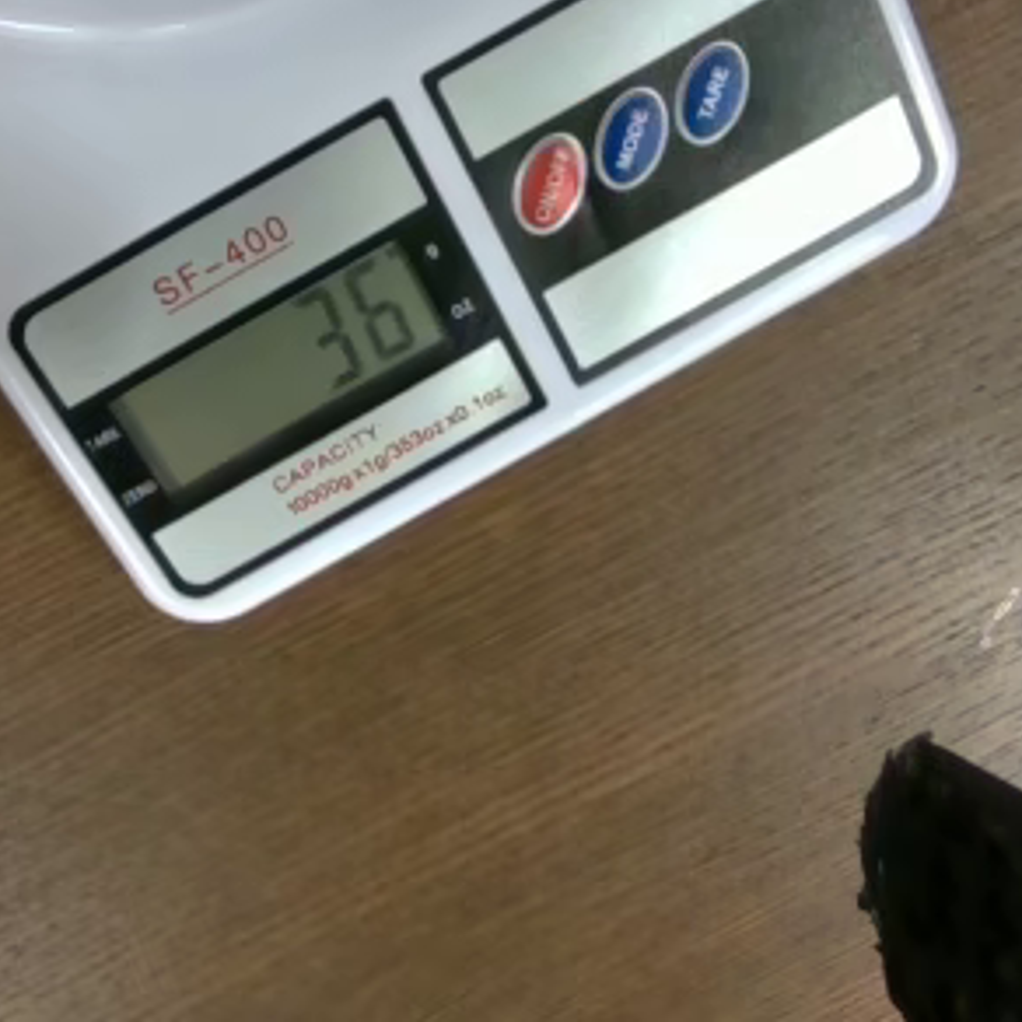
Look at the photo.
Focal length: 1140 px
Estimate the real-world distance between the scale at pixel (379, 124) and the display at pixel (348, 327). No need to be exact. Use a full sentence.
A string stretched from the scale at pixel (379, 124) to the display at pixel (348, 327) would measure 3 cm.

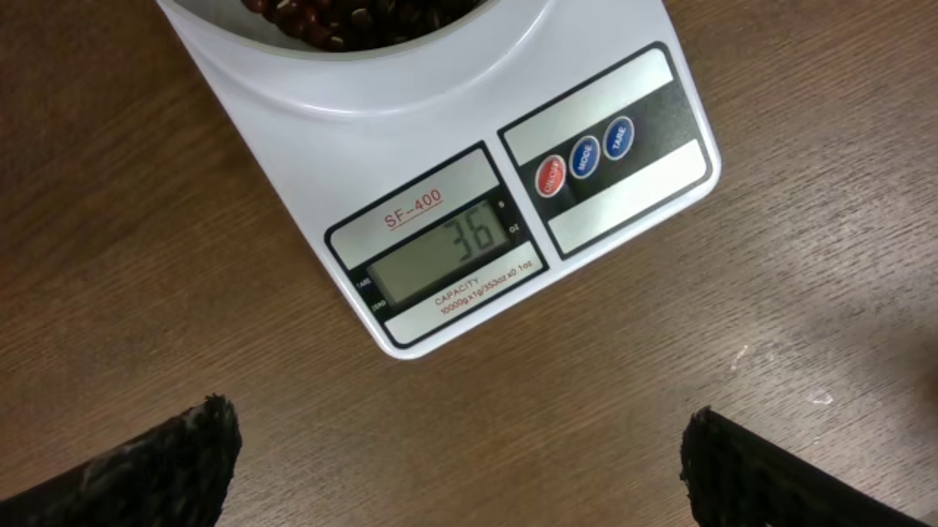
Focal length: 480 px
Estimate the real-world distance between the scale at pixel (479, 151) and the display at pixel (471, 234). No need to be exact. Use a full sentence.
A string stretched from the scale at pixel (479, 151) to the display at pixel (471, 234) would measure 3 cm.

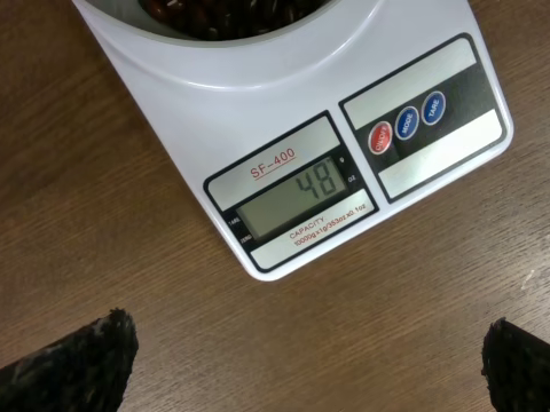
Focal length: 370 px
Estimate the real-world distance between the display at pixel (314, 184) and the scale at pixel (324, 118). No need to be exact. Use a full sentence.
A string stretched from the display at pixel (314, 184) to the scale at pixel (324, 118) would measure 3 cm.

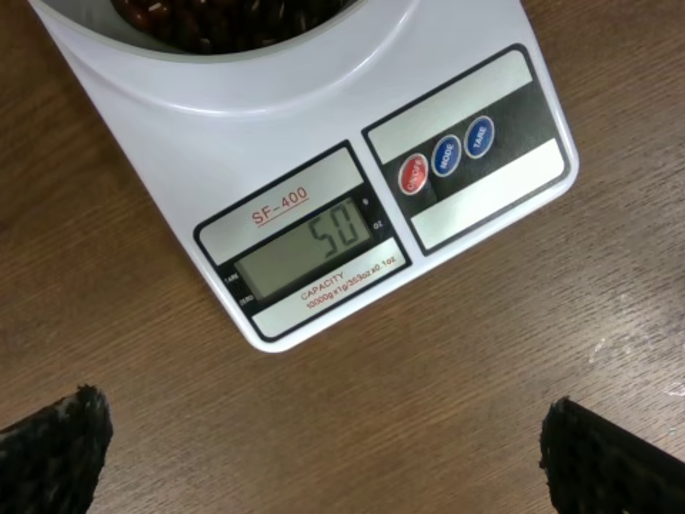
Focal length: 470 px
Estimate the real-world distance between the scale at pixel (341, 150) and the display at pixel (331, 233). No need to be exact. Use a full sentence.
A string stretched from the scale at pixel (341, 150) to the display at pixel (331, 233) would measure 3 cm.

